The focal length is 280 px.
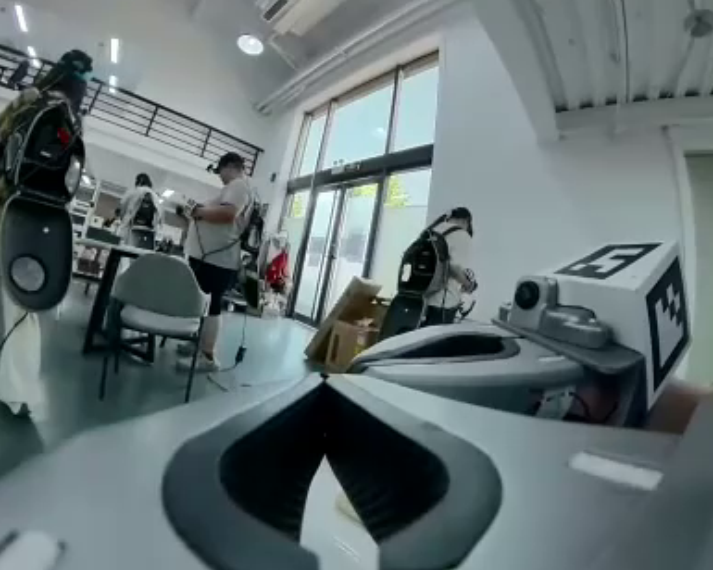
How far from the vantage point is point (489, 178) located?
8.240 feet

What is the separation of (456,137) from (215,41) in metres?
6.109

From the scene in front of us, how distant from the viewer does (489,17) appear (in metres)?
1.056

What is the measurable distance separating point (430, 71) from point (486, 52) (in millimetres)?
1143

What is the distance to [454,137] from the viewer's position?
278.4cm

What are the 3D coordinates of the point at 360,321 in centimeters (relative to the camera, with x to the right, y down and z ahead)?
(3.9, 36.7, 285.5)

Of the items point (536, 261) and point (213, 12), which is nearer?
point (536, 261)

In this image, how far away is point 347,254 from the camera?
165.33 inches

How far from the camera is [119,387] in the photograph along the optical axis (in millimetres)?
1206

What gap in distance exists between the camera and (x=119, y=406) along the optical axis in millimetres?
1066

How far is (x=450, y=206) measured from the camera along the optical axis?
278.3 cm

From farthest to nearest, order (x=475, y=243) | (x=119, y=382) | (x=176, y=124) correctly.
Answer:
(x=176, y=124) > (x=475, y=243) > (x=119, y=382)

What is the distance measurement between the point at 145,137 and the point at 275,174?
2.785 meters

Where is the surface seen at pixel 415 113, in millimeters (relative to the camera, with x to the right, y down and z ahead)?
(920, -2439, 3566)

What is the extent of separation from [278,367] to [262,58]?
6.512 m

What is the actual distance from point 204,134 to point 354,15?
401.0 cm

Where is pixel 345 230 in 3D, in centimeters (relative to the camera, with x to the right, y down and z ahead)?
(-16.6, -84.9, 428.8)

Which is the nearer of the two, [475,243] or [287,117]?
[475,243]

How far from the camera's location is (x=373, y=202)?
155.58 inches

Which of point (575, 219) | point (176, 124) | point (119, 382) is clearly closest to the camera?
point (119, 382)

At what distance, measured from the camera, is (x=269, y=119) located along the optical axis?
6.007 metres

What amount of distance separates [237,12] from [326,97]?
8.978 feet

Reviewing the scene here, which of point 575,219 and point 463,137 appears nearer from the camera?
point 575,219
